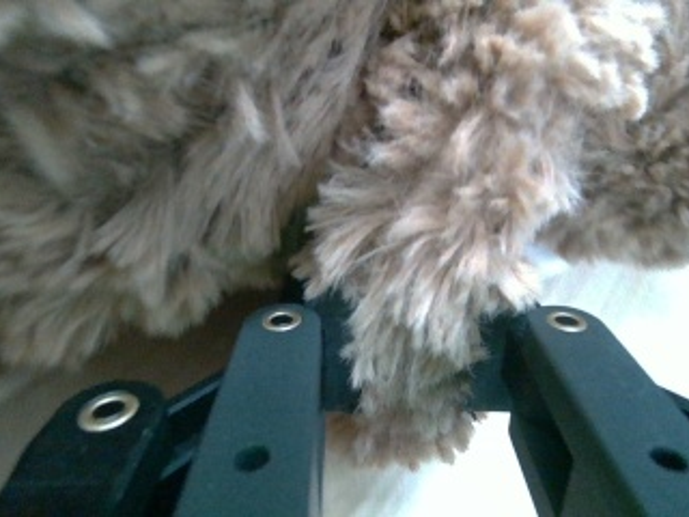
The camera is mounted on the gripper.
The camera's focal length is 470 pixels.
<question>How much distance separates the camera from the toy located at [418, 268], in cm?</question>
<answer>8.0 centimetres.</answer>
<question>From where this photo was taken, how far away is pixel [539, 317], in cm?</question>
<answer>7.7 centimetres.</answer>
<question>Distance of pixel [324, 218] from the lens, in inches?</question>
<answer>3.4 inches.</answer>
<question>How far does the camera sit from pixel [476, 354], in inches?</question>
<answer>3.2 inches.</answer>
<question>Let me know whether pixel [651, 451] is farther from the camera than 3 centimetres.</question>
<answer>Yes.</answer>
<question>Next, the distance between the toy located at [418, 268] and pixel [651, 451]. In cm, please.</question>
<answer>4.2 centimetres.</answer>
